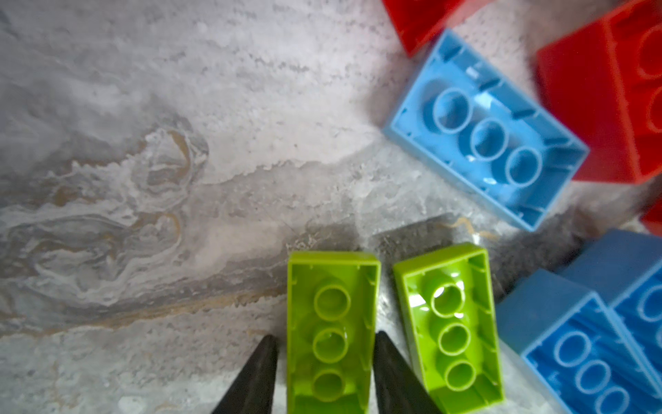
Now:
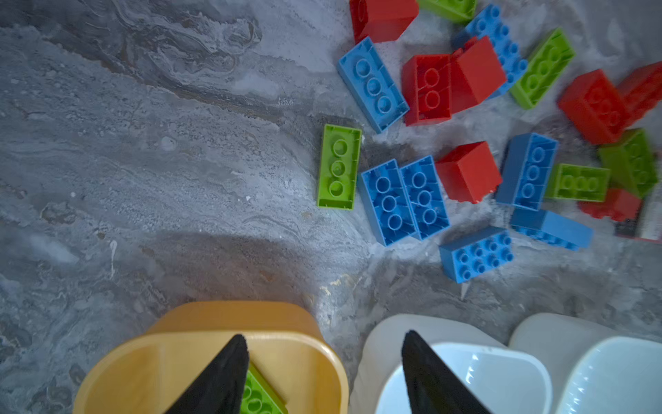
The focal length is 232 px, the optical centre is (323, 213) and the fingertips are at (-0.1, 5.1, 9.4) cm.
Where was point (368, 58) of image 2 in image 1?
[452, 78]
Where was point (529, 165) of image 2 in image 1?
out of view
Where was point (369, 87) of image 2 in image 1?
[474, 143]
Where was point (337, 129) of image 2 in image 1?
[429, 262]
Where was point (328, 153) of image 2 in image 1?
[423, 314]
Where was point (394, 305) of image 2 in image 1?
out of view
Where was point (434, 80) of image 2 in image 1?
out of view
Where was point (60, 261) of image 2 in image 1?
out of view
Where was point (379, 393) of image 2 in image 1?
out of view
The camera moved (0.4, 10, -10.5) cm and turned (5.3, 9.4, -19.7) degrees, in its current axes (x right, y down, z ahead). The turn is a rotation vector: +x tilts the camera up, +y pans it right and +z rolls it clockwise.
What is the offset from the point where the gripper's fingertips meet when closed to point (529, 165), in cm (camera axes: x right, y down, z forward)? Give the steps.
In image 1: out of view, so can't triangulate
Depth ≈ 22.3 cm
Right of the camera ≈ 19.8 cm
Down from the camera ≈ -4.4 cm
Offset = (right, down, depth) − fingertips = (19.8, -4.4, 22.3) − (-0.1, 5.1, 9.4) = (19.9, -9.5, 12.9) cm
Between the fingers? no
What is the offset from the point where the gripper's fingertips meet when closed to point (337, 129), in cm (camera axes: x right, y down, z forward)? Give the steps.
In image 1: (429, 262)
Lens distortion: small
Without the rotation = (429, 262) rotated by (-5.3, -9.4, 19.7) degrees = (364, 307)
Disparity in y = 307 − 129 = 178 px
Pixels from centre = 307 − 213 = 94 px
Depth = (focal length × move down − pixels from centre × move ahead) ÷ disparity = (232 × 10 − 94 × (-10.5)) ÷ 178 = (2320 − (-987)) ÷ 178 = 3307 ÷ 178 = 18.6 cm
Right of the camera ≈ 1.1 cm
Down from the camera ≈ -6.3 cm
Offset = (right, down, depth) − fingertips = (1.1, -6.3, 18.6) − (-0.1, 5.1, 9.4) = (1.2, -11.4, 9.2) cm
Between the fingers? no
